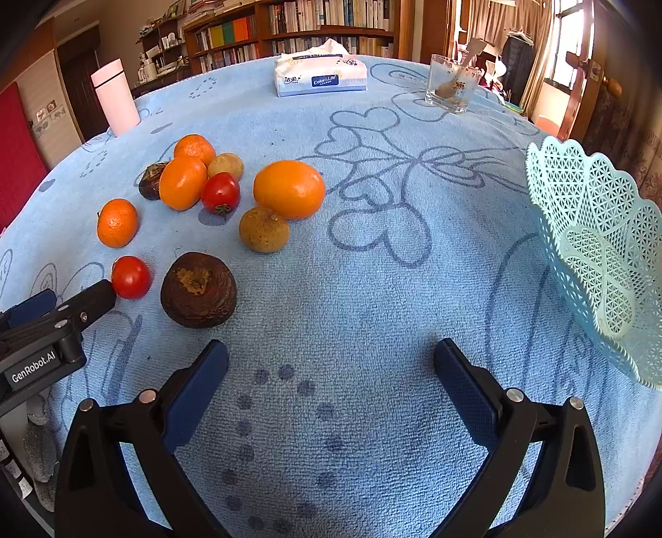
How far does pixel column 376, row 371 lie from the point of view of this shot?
10.2 centimeters
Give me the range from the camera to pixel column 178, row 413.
6.1 centimeters
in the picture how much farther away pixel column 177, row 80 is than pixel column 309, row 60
102.8 centimeters
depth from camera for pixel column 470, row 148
20.2 centimeters
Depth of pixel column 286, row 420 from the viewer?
9.0 centimeters
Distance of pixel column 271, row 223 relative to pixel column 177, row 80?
216.9 centimeters
